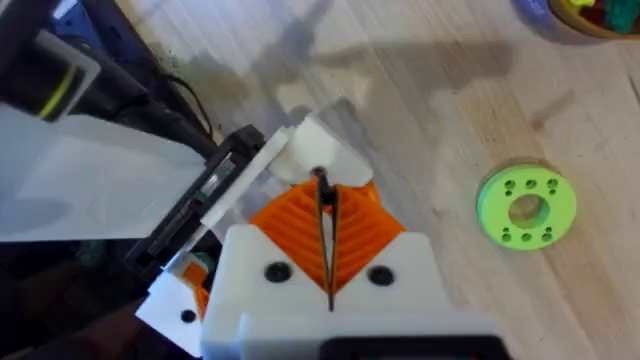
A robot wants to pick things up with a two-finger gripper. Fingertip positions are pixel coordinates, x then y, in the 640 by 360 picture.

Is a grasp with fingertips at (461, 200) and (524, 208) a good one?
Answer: Yes

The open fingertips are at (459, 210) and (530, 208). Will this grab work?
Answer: Yes

